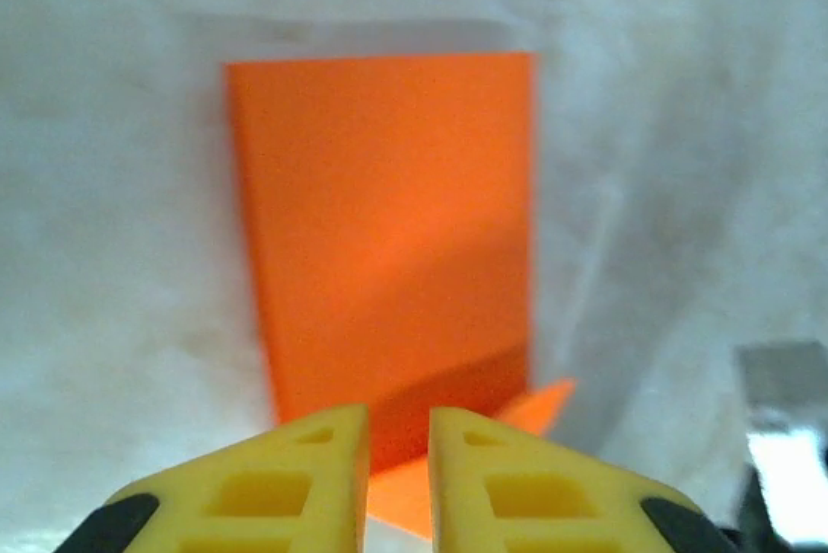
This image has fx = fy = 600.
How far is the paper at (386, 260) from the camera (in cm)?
16.8
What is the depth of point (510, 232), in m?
0.197
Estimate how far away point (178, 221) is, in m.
0.134
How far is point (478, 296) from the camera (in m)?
0.190
